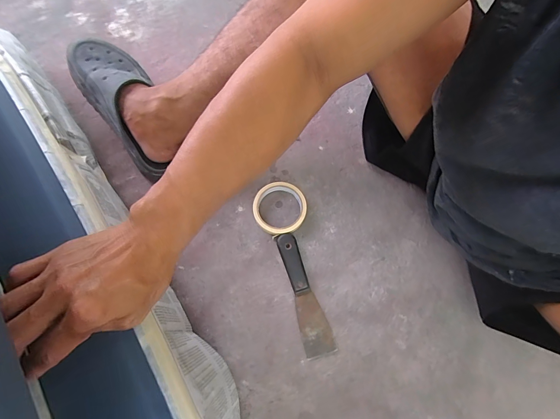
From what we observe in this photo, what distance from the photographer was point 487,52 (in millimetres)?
232

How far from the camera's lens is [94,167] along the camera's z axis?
1.502 ft

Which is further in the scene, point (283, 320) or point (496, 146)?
point (283, 320)

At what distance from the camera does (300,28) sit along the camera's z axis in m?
0.243

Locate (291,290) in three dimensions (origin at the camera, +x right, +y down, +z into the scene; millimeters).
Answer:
(18, 137, 495)

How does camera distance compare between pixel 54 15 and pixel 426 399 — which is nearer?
pixel 426 399

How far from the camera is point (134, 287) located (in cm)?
24.5

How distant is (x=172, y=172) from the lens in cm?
26.8

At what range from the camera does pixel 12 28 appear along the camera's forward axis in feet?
2.139

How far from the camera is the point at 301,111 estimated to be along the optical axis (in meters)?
0.279

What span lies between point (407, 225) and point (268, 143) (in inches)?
14.63

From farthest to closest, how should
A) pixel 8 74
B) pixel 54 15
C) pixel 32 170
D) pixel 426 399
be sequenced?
pixel 54 15, pixel 426 399, pixel 8 74, pixel 32 170

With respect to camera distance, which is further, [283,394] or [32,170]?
[283,394]

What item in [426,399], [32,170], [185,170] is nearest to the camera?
[185,170]

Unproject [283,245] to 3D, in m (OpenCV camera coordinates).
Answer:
(0.006, 0.062, 0.504)

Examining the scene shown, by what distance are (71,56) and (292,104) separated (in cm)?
45.6

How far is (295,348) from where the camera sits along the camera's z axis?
465mm

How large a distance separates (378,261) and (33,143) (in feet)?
1.681

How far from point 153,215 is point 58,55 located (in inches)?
24.82

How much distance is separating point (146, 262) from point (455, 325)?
1.606 feet

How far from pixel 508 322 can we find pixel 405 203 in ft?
0.771

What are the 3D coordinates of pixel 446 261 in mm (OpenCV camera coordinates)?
(297, 93, 527)

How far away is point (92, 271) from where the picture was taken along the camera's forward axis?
23.4 centimetres
